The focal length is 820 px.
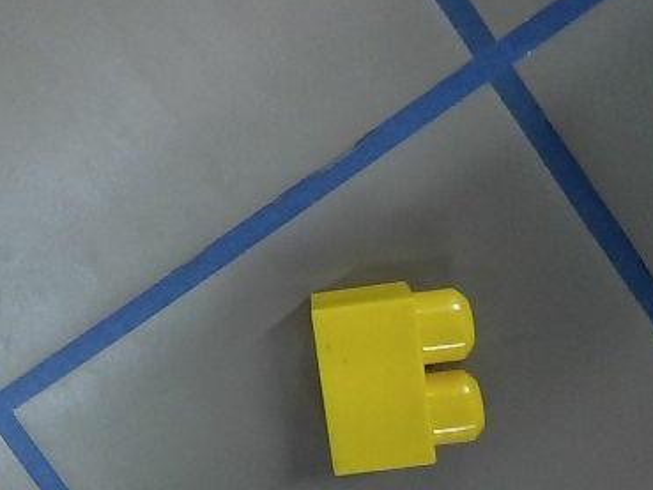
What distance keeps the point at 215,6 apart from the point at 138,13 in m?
0.03

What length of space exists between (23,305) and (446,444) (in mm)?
177

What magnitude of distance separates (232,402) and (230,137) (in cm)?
10.6

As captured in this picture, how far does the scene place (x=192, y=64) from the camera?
308 millimetres

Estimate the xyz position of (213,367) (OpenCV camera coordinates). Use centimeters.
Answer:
(-4.5, 4.9, 32.5)

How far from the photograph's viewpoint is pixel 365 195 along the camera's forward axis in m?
0.32

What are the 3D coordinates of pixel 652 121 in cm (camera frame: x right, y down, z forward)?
(11.9, -4.6, 31.2)

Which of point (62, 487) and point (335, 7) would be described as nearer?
point (335, 7)

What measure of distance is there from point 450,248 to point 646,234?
73 millimetres

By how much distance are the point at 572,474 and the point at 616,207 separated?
4.18 inches

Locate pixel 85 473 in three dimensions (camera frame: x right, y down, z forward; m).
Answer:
(-0.099, 0.094, 0.331)

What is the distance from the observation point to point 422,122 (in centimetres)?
31.1

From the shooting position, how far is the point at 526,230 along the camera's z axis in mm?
318

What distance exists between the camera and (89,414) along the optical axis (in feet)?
1.07

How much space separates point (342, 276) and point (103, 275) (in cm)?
9.4

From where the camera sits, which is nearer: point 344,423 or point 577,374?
point 344,423

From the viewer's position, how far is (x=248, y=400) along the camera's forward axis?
327mm

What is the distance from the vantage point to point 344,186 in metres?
0.32

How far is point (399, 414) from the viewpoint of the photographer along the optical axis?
0.970 feet

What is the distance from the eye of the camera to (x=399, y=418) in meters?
0.30

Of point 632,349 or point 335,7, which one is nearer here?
point 335,7
